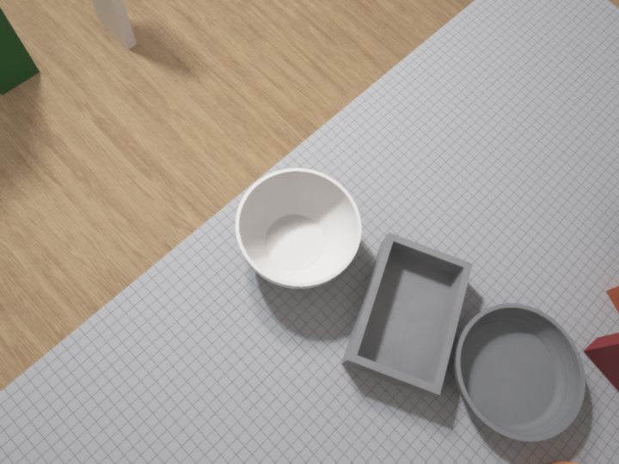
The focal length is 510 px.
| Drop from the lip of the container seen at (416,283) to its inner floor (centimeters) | 3.0 |
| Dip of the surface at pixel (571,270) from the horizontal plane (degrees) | 0 |
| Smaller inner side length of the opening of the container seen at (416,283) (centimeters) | 8.1 |
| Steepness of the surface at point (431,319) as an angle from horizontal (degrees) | 0 |
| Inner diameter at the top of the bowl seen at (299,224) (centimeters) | 12.3 |
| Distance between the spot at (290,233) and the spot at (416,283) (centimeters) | 15.2 |
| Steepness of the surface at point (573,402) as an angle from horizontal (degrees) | 77 |
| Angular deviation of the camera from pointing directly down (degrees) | 21 |
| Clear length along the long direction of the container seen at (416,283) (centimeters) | 12.9 |
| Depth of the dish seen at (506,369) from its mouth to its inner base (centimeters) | 2.8 |
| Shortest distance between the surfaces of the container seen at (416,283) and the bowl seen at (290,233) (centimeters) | 2.9 |
